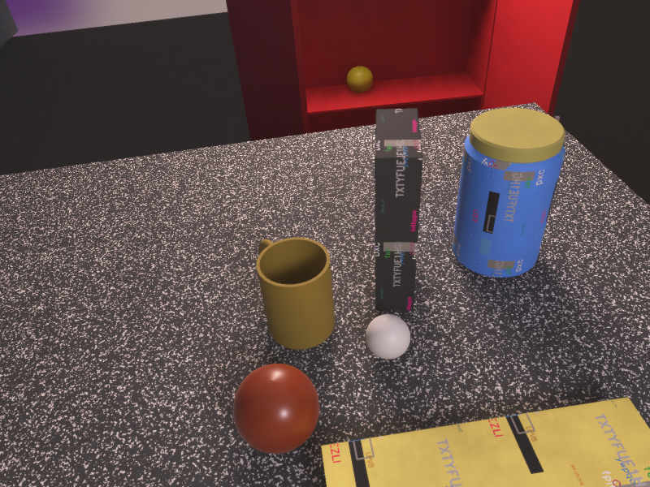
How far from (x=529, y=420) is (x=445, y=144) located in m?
0.465

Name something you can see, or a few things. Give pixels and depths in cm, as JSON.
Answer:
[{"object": "ball", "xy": [387, 336], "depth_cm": 44.7}, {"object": "mug", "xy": [299, 303], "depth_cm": 44.8}, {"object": "box", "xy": [396, 206], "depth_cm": 43.4}, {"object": "jar", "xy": [506, 190], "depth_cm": 46.7}]

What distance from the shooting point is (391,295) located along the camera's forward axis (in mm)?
502

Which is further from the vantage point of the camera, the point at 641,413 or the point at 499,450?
the point at 641,413

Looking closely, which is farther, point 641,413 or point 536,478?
point 641,413

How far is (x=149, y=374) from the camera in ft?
1.562

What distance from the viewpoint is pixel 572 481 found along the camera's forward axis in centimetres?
34.9

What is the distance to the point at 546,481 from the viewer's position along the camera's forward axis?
350 millimetres

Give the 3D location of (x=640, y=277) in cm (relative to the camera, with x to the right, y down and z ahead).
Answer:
(32.1, 3.5, 52.8)

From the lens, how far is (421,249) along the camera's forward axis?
584 millimetres

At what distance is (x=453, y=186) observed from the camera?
67.4 centimetres

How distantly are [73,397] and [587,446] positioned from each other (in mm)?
421

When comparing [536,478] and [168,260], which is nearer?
[536,478]

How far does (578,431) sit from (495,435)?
0.195 feet

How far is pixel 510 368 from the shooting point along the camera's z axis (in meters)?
0.456

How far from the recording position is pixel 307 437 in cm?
38.9

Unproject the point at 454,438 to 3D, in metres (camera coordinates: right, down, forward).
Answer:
(0.094, 0.142, 0.378)

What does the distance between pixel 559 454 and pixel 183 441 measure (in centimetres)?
28.6
